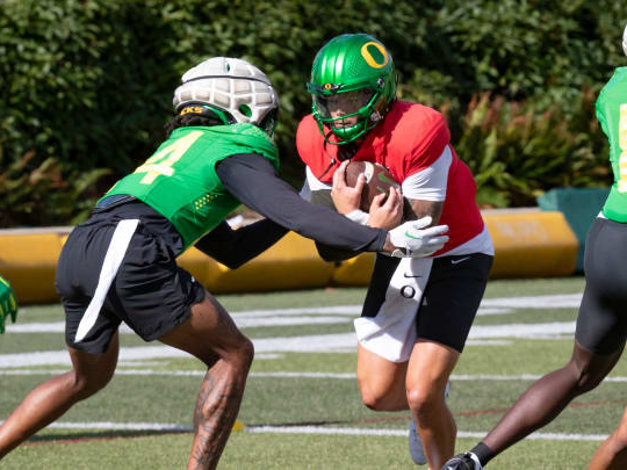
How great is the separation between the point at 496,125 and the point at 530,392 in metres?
33.1

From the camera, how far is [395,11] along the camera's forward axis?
155ft

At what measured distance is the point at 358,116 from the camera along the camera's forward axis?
11377 millimetres

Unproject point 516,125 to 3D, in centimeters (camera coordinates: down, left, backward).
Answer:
(-168, -312, -4384)

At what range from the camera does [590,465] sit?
10445 mm

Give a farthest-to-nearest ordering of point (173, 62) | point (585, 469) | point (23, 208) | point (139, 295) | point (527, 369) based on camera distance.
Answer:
point (173, 62), point (23, 208), point (527, 369), point (585, 469), point (139, 295)

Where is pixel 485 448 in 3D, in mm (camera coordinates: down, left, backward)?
(812, -655, -10810)

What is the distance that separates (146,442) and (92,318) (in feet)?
12.6

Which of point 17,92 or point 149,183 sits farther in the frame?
point 17,92

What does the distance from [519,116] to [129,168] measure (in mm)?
6429

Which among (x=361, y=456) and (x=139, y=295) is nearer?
(x=139, y=295)

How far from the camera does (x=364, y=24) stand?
4573 centimetres

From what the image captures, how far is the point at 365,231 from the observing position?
10009 mm

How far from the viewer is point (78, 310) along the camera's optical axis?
10.7 meters

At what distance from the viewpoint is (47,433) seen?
15.0 m

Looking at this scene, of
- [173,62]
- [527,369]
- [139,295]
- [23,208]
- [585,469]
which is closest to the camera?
[139,295]

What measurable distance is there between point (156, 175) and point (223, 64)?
27.5 inches

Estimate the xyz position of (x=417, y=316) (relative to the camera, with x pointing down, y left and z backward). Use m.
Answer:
(0.35, -0.45, -12.28)

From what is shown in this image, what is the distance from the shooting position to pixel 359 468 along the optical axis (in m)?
12.8

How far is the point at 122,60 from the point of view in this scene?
4145 centimetres

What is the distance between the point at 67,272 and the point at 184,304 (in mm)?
525

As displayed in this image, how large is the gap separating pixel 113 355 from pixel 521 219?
2565 centimetres
